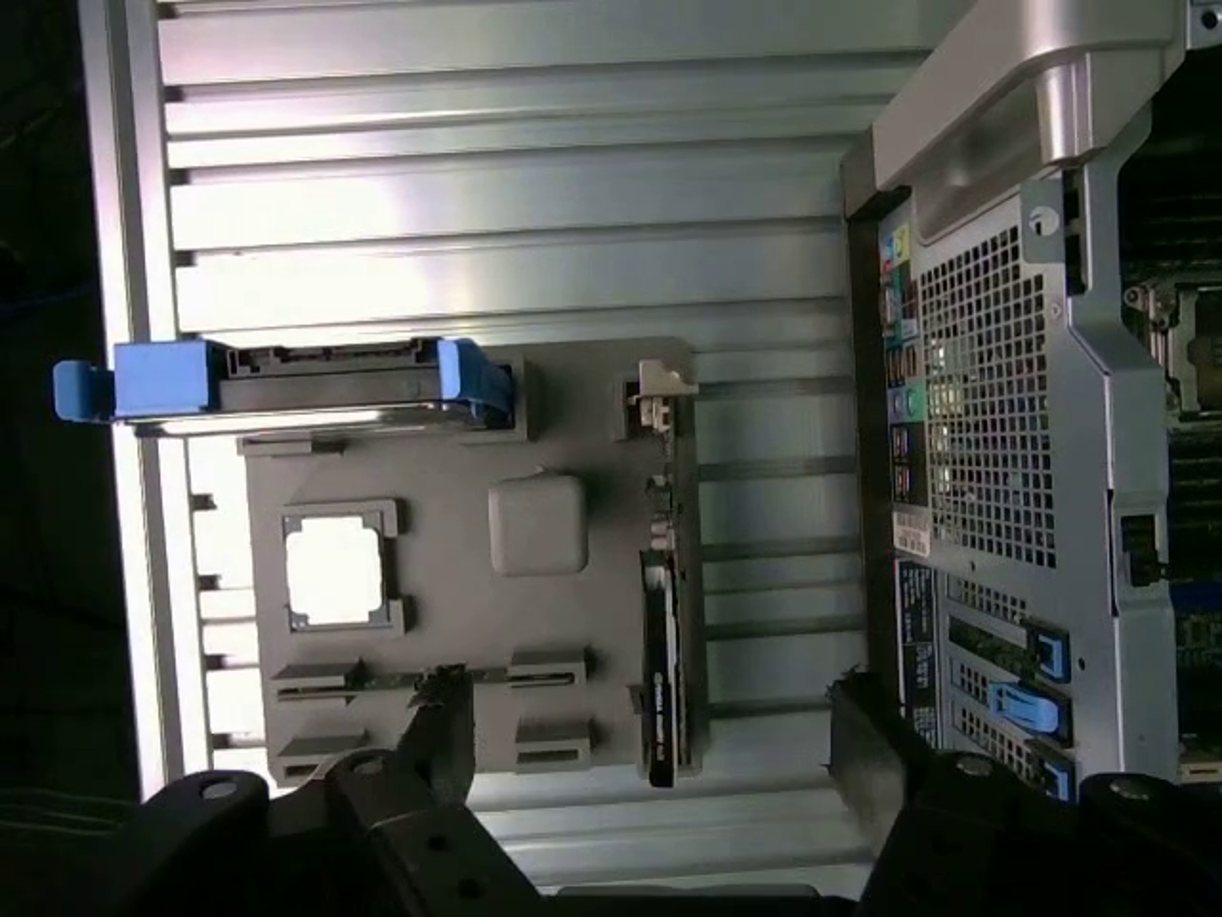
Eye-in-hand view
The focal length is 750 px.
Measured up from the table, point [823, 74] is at 0.0 in.
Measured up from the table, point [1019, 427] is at 4.8 in.
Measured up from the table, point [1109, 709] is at 6.3 in.
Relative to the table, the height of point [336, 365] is 6.1 in.
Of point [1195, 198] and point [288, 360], point [288, 360] is higher.
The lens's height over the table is 14.5 in.
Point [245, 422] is 6.0 in above the table.
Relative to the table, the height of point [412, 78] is 0.0 in.
